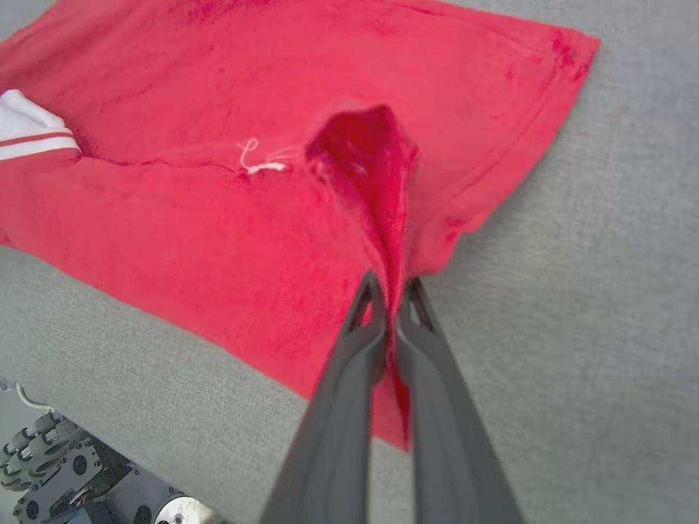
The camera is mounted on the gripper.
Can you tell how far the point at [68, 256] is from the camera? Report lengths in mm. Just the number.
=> 247
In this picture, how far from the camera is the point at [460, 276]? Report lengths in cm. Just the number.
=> 17.4
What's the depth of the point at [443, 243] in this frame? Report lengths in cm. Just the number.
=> 16.9
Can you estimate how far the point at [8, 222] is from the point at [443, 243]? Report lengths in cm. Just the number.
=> 29.4
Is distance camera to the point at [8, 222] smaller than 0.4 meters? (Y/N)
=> Y.
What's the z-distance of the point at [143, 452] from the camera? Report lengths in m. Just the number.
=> 0.224
